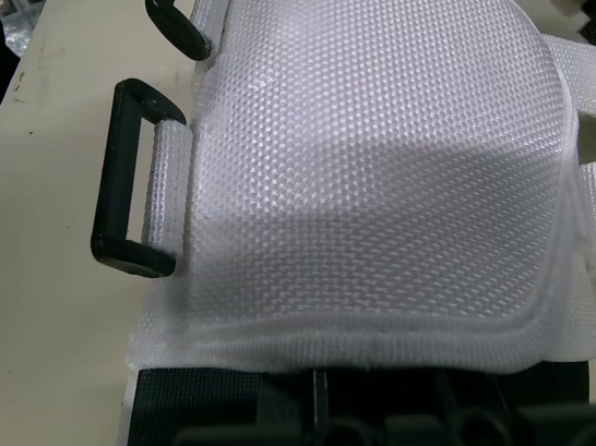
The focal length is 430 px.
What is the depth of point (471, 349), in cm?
6.6
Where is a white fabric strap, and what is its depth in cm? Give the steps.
Location: (167, 190)
Opposite edges: (161, 249), (173, 121)
Apparent size = sqrt((173 - 161)^2 + (249 - 121)^2) = 129 px
Physical size ≈ 2.3 cm
Distance from the camera = focal length * physical size / apparent size = 430 * 2.3 / 129 = 7.7 cm
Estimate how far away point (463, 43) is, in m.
0.088
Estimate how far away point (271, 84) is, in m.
0.079
